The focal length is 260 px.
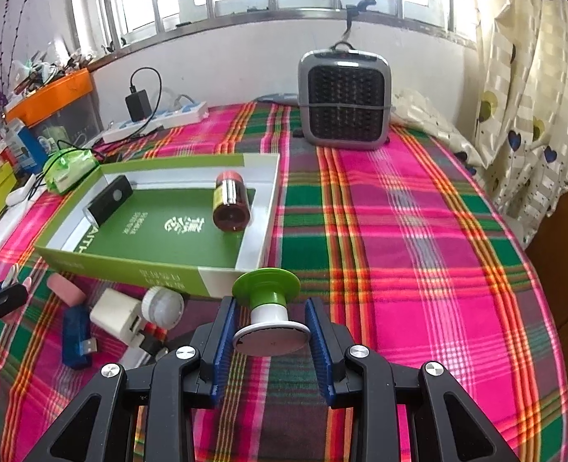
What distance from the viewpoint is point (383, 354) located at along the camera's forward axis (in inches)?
5.30

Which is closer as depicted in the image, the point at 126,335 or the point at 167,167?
the point at 126,335

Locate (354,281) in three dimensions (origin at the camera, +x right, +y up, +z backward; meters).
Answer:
(0.051, -0.035, -0.175)

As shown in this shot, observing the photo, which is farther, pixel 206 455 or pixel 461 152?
pixel 461 152

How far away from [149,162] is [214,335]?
0.246 m

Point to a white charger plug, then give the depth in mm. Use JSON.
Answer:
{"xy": [116, 318], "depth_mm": 138}

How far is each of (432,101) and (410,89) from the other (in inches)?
3.74

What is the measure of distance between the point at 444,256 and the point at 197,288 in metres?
0.197

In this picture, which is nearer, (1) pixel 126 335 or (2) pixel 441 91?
(1) pixel 126 335

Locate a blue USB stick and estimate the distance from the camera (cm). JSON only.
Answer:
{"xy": [76, 335], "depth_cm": 13.0}

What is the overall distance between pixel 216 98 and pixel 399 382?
62.0 cm

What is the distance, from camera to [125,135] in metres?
0.447

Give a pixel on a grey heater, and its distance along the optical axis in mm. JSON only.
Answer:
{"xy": [343, 100], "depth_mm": 271}

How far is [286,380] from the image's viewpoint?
5.08 inches

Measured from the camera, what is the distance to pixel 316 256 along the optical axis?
19.4 cm

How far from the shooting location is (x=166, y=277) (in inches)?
6.22

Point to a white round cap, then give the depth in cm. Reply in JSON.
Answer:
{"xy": [163, 308], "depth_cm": 14.2}

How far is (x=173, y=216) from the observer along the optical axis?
0.758 ft

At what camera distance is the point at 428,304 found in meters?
0.156

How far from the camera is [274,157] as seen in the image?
24.5 centimetres

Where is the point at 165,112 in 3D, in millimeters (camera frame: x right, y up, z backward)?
(-250, 257, -464)
